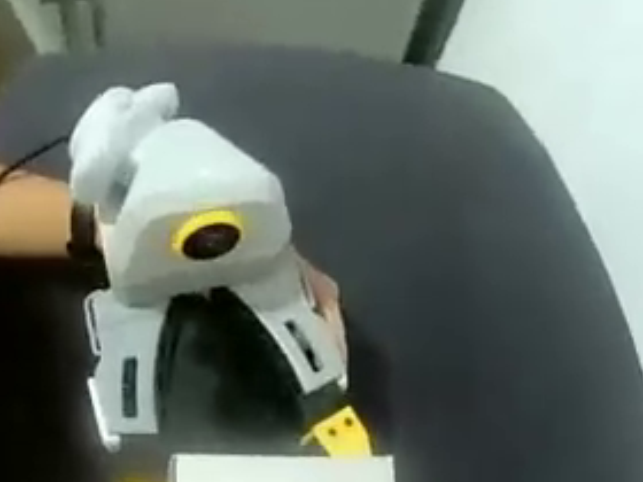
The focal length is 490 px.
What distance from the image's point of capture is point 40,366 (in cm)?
28.4

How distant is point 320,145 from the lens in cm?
49.3

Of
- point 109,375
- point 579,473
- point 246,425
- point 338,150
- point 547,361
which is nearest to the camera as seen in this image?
point 109,375

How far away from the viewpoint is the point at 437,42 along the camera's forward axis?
0.863 m

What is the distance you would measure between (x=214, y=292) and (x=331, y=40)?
0.798 meters

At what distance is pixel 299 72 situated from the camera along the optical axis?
57.9 centimetres

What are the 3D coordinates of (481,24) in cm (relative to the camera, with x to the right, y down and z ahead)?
(27.9, -38.2, 74.6)

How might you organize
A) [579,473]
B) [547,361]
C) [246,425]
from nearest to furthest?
[246,425]
[579,473]
[547,361]

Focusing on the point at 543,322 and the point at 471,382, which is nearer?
the point at 471,382

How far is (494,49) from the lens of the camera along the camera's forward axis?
2.354 ft

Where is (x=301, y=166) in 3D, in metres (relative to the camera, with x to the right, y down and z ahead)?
(-0.017, -0.073, 0.467)

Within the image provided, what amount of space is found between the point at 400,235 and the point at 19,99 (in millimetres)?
432

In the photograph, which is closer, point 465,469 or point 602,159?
point 465,469

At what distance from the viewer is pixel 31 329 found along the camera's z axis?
0.298 m

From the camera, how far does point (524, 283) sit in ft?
1.484

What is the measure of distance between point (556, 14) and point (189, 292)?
2.073ft

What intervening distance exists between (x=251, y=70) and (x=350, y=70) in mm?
132

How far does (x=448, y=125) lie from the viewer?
0.591m

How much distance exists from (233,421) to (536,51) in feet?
2.091

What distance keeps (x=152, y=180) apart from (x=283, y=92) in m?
0.413

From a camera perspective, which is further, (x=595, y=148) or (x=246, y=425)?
(x=595, y=148)

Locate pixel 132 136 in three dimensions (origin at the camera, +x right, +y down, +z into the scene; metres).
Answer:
(-0.066, -0.040, 0.163)

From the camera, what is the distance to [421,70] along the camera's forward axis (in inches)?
26.36
